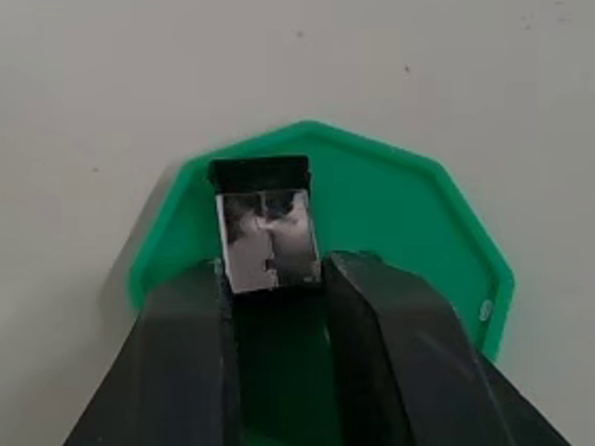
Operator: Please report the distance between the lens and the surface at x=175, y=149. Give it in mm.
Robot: 120 millimeters
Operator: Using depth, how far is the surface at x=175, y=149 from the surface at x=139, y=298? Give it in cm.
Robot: 2.4 centimeters
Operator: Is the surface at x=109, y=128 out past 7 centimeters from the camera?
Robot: yes
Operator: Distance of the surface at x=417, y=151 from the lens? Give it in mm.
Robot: 123 millimeters
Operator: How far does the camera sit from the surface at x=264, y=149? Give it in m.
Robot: 0.120 meters
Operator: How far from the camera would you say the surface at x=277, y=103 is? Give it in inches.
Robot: 5.0 inches
